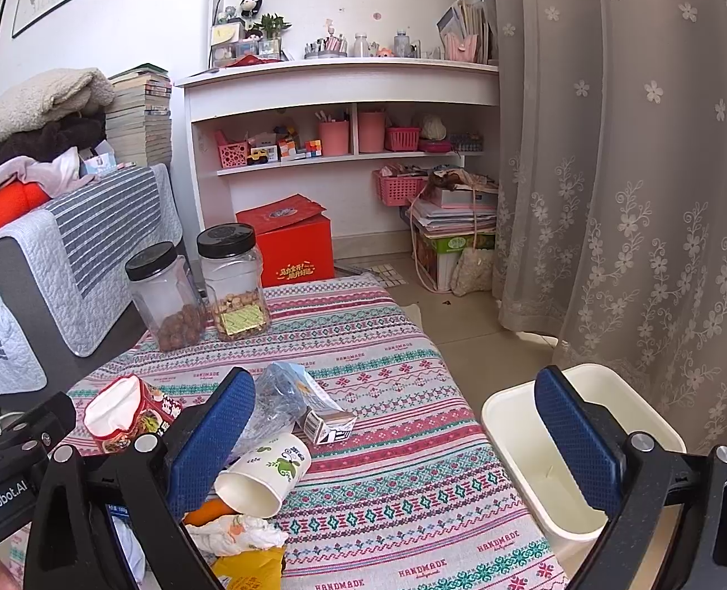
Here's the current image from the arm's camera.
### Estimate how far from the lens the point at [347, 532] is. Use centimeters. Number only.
26.0

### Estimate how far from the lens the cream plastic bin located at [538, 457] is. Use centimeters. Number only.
40.5

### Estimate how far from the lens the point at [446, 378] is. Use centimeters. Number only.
43.4

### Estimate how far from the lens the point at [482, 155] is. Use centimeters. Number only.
115.8

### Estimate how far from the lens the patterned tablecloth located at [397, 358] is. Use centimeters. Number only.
47.6

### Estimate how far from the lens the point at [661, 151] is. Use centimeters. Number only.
37.2

